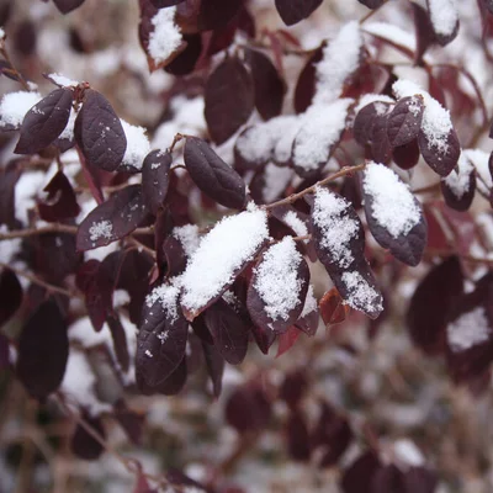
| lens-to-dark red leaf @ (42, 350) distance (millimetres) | 368 |
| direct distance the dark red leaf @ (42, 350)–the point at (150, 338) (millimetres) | 98 |
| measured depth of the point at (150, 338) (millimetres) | 289 |
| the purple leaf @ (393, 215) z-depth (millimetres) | 288 |
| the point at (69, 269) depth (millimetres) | 364 |
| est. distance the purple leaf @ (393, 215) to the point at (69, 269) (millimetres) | 139 |
